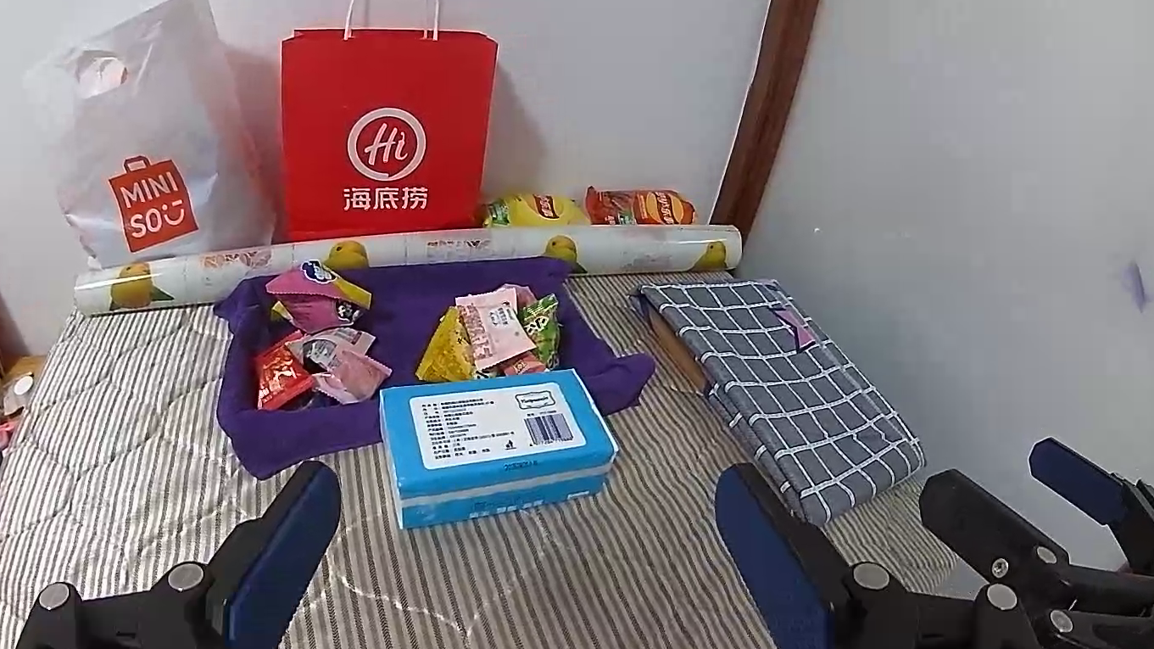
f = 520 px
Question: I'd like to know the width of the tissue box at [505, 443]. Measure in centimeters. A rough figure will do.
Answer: about 10 centimeters

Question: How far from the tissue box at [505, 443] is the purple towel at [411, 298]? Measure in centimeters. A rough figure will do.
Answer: about 26 centimeters

